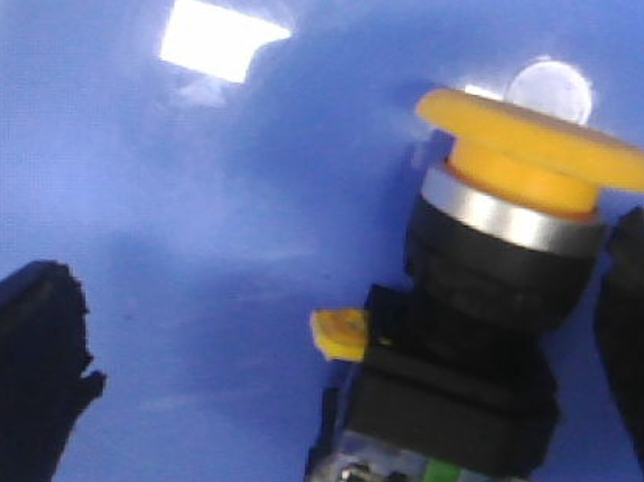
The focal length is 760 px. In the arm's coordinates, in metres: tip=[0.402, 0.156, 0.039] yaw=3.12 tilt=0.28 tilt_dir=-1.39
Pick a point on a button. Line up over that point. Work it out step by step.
Button: pixel (495, 260)
Going straight down, the gripper lands at: (339, 334)
Error right in the picture ~ 0.024 m
Error up in the picture ~ 0.016 m
Picture right, in the arm's axes = (cos(yaw), sin(yaw)) = (cos(3.12), sin(3.12)) = (-1.000, 0.022)
Picture up, in the arm's axes = (-sin(yaw), cos(yaw)) = (-0.022, -1.000)
Move = error right * picture right + error up * picture up = 0.024 * (-1.000, 0.022) + 0.016 * (-0.022, -1.000) = (-0.024, -0.015) m
Goal = tip + move = (0.402, 0.156) + (-0.024, -0.015) = (0.378, 0.141) m
Distance to move = sqrt((-0.024)**2 + (-0.015)**2) = 0.028 m
Lined up to begin with (within 0.02 m)? 0.028 >= 0.02, so no
